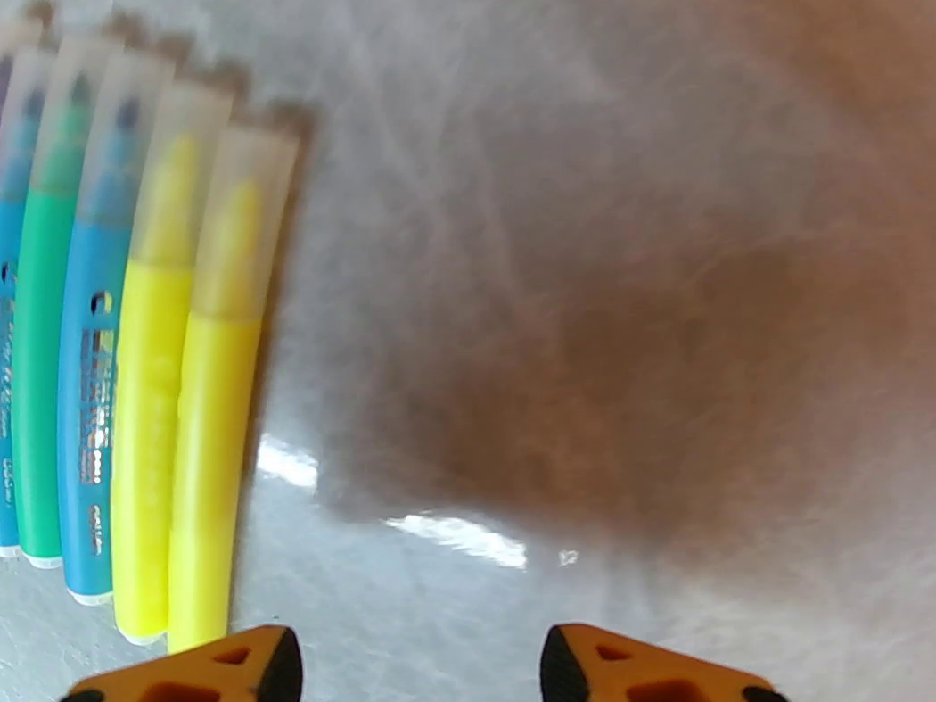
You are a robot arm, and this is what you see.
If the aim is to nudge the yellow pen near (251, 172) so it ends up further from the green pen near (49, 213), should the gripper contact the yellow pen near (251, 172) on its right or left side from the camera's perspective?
Left.
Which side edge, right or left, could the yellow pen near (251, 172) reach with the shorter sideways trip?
Left.
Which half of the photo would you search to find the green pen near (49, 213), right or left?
Left.
